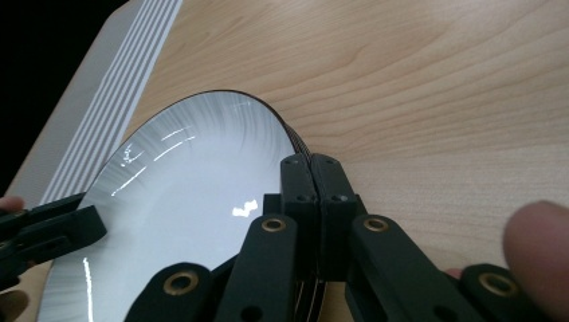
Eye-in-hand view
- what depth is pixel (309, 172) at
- around 9.7 cm
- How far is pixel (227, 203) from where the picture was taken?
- around 17.7 cm
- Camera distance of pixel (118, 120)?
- around 35.9 cm
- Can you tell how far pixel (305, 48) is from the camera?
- around 22.4 cm
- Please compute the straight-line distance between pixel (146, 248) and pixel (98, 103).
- around 32.9 cm
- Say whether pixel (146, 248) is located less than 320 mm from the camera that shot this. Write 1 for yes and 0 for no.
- 1
